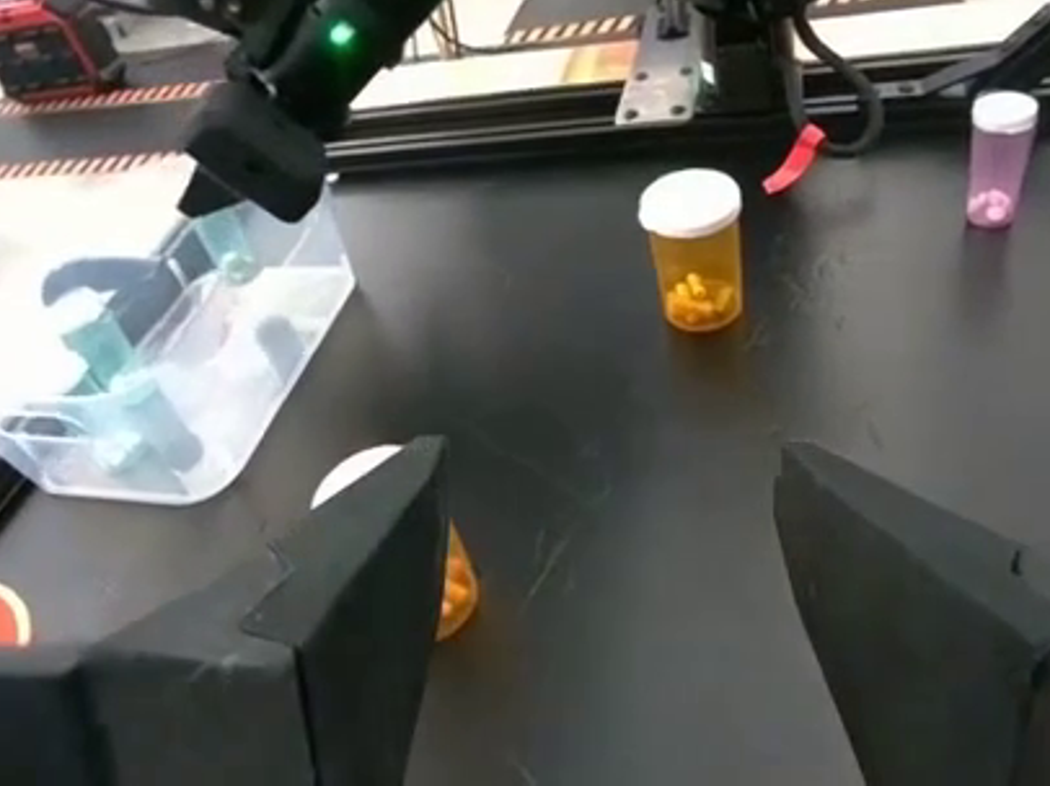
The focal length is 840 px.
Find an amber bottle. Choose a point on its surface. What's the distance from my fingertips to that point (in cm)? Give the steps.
Where the fingertips would meet: at (618, 474), depth ≈ 11.0 cm
Amber bottle: at (689, 252), depth ≈ 37.6 cm
Forward = object depth - fingertip depth = 37.6 - 11.0 = 26.6 cm
Right of the fingertips ≈ 5.7 cm
Down from the fingertips ≈ -5.3 cm
Distance = √(forward² + right² + down²) = √(26.6² + 5.7² + (-5.3)²) = 27.7 cm
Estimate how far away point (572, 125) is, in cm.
55.8
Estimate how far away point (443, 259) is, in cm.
50.0
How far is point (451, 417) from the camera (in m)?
0.40
